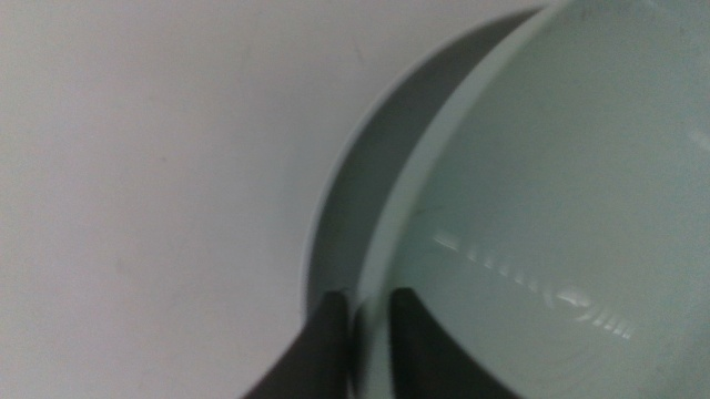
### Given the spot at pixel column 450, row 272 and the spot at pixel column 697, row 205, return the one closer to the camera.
The spot at pixel column 450, row 272.

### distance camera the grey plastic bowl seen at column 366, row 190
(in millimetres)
174 mm.

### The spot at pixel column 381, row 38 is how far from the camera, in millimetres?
173 mm.

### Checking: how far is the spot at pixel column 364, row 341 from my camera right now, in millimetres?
180 mm.

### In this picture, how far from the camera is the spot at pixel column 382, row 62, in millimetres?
174 mm.

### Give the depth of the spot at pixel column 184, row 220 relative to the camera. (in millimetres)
162 mm.

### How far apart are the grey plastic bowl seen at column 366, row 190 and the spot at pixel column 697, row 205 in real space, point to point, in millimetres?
128 mm.

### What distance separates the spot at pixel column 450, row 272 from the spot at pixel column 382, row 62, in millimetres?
75 mm.

